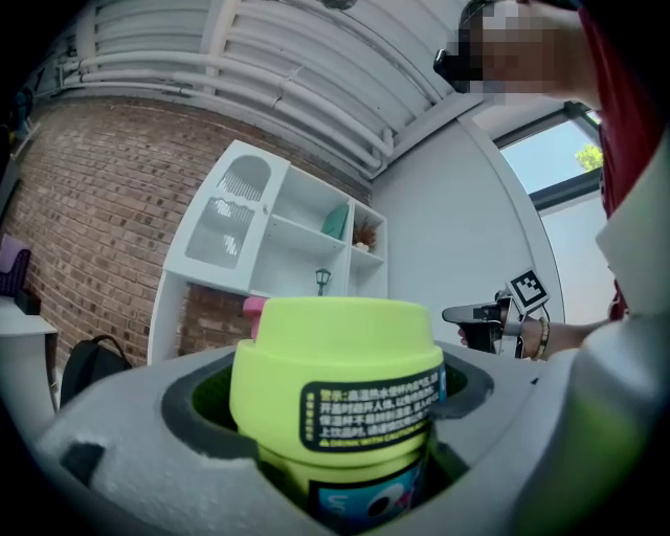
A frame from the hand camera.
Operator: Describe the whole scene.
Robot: A yellow-green container with a dark warning label is in the foreground, surrounded by grey parts at the bottom of the view. Behind it are a white cabinet with shelves, a brick wall and a white ceiling with pipes. A person in red stands on the right near a window, with a handheld device bearing a black-and-white marker.
Operator: How much farther away does point (327,214) sit than point (333,370) in inches?
Robot: 38.8 in.
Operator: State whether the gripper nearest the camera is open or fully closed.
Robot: Partly open, not fully closed.
Operator: Checking: how far is point (258,185) from my camera right now in inches?
Robot: 23.6 in.
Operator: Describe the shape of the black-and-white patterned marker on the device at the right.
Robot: The marker is a flat square.
Operator: point (409,257) vs point (266,179), which is further away
Robot: Point (409,257).
Operator: Looking at this photo, what's the depth of the cup at (336,378) in inches?
Robot: 2.0 in.
